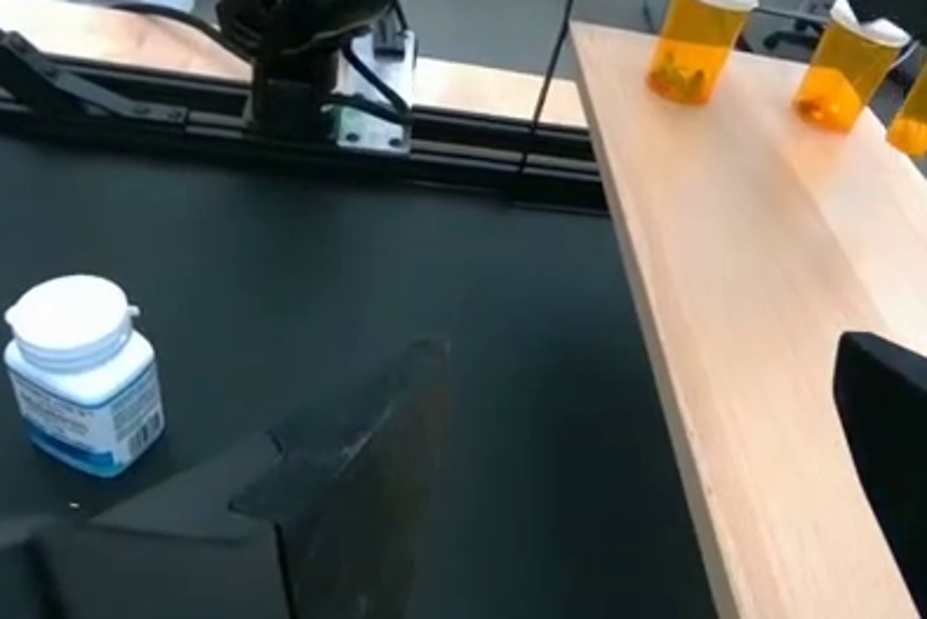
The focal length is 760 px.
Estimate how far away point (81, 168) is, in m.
0.469
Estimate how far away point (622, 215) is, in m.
0.334
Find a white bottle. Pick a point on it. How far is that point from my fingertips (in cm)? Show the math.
Where the fingertips would meet: at (642, 361), depth ≈ 10.9 cm
White bottle: at (81, 358), depth ≈ 29.5 cm
Ahead = object depth - fingertip depth = 29.5 - 10.9 = 18.6 cm
Right of the fingertips ≈ -20.2 cm
Down from the fingertips ≈ 3.1 cm
Distance = √(ahead² + right² + down²) = √(18.6² + (-20.2)² + 3.1²) = 27.6 cm
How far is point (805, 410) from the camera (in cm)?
26.9
